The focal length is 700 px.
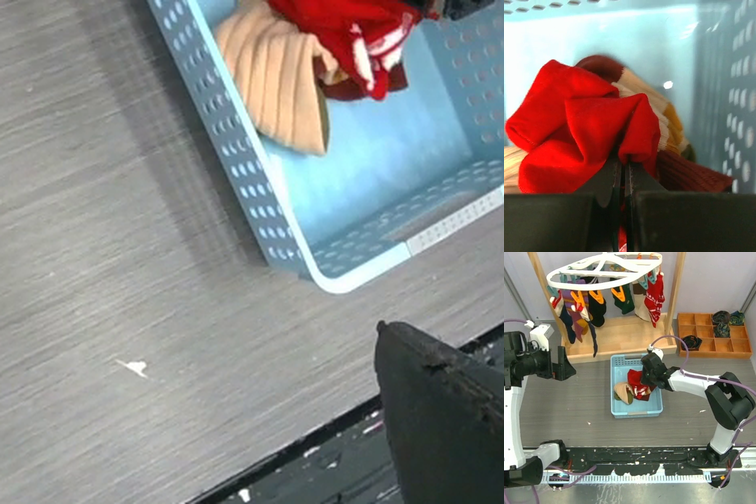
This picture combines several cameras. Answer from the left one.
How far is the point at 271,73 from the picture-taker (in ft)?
1.414

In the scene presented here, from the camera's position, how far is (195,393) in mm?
473

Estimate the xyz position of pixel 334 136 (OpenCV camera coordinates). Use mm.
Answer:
(57, -83, 506)

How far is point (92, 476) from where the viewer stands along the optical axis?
0.447m

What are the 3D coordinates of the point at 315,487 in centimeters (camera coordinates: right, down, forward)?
(4.4, 16.8, 50.7)

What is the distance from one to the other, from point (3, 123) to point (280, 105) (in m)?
0.174

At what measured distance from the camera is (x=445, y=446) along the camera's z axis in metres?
0.114

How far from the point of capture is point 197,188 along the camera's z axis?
1.545ft

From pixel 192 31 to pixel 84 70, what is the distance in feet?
0.268

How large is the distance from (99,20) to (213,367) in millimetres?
244

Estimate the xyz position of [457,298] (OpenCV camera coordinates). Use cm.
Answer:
(15.6, 3.6, 55.4)

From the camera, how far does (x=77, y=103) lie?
0.439 meters

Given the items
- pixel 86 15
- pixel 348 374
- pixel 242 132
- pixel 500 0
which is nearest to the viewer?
pixel 242 132

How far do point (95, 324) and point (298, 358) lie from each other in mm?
148

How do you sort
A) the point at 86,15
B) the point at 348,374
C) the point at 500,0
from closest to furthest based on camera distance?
the point at 86,15 < the point at 500,0 < the point at 348,374

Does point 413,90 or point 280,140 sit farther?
point 413,90

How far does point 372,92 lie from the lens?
1.521 ft

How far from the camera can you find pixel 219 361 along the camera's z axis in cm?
47.9

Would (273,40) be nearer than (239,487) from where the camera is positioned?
Yes

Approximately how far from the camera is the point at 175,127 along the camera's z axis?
18.27 inches

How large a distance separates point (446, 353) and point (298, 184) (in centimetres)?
38.1

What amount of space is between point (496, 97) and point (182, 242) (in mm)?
245

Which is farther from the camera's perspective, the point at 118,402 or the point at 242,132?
the point at 118,402
